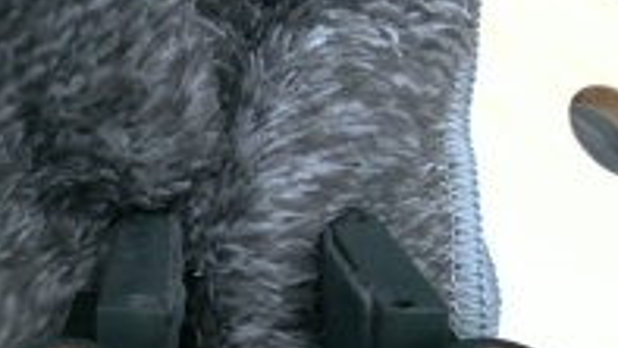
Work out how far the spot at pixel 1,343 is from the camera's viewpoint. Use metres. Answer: approximately 0.080 metres
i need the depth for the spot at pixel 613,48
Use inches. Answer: approximately 14.7 inches
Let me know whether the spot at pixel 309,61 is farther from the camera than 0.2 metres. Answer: nope
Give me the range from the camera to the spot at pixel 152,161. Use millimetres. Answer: approximately 89 millimetres
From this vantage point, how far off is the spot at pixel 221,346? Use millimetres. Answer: approximately 91 millimetres
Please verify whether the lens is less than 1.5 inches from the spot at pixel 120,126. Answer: nope
